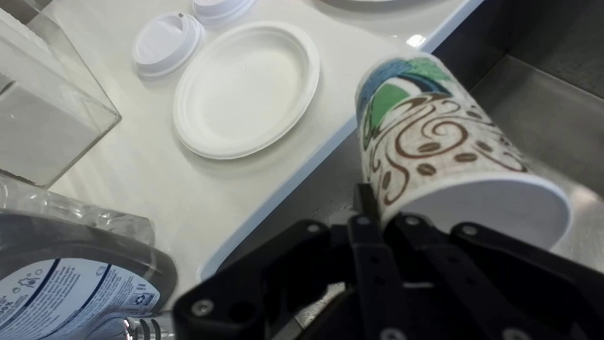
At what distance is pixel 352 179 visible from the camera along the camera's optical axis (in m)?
0.368

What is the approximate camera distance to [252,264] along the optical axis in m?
0.101

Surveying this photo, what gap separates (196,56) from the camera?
14.02 inches

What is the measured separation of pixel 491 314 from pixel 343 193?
30.3 centimetres

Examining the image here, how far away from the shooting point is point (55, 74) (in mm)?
354

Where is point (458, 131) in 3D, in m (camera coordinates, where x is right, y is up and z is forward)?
(0.061, 0.016, 0.137)

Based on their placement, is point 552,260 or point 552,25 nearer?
point 552,260

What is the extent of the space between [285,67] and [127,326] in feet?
0.794

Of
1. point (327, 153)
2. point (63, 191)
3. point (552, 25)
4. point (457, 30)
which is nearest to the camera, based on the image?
point (327, 153)

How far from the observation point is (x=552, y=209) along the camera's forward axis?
13.7 cm

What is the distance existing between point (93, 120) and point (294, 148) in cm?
22.3

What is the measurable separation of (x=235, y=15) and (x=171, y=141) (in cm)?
15.8

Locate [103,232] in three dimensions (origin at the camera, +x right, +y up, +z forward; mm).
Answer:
(-131, -40, 225)

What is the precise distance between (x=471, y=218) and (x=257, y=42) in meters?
0.267

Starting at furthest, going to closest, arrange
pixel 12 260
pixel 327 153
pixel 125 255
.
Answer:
pixel 327 153 → pixel 125 255 → pixel 12 260

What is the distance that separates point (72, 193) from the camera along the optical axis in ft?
1.179

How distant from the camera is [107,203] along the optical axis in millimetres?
338

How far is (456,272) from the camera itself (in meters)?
0.093

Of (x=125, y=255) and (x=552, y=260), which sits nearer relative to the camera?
(x=552, y=260)

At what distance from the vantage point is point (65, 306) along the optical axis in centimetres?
19.9

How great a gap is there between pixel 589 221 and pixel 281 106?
33.0 cm

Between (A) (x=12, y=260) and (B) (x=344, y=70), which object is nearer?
(A) (x=12, y=260)

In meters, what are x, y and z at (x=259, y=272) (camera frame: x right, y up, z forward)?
(-0.013, -0.029, 0.098)
